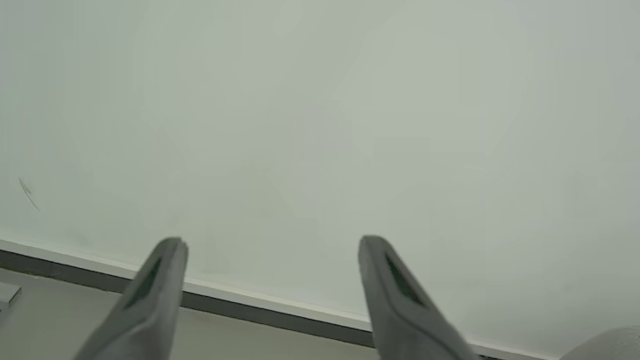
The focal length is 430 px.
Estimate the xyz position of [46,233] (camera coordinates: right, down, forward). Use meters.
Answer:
(-0.486, 0.094, 0.701)

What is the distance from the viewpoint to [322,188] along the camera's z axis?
0.726 metres

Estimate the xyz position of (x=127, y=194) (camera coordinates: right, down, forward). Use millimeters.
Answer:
(-324, 24, 691)

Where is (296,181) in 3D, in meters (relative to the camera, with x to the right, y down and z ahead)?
(-0.039, 0.004, 0.716)

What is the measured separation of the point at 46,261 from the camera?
710mm

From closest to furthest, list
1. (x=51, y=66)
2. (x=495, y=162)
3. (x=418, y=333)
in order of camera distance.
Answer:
(x=418, y=333), (x=51, y=66), (x=495, y=162)

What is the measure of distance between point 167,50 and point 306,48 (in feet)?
0.664

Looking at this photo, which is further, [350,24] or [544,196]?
[544,196]

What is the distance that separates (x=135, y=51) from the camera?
2.006 ft

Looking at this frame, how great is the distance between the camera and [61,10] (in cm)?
57.8

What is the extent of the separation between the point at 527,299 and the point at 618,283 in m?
0.172

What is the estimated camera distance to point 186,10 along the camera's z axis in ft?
1.970

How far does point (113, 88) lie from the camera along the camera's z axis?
625mm

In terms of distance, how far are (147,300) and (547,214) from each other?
2.705 feet

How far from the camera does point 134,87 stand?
0.629 metres

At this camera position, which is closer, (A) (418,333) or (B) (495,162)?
(A) (418,333)

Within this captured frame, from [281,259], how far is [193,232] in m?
0.168

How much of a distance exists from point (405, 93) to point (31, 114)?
0.580 metres

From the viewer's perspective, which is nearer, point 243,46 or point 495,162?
point 243,46

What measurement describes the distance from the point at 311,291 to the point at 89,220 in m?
0.425

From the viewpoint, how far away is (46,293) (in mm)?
697

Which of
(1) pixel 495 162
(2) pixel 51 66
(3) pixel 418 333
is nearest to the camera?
(3) pixel 418 333

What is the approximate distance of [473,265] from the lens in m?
0.815
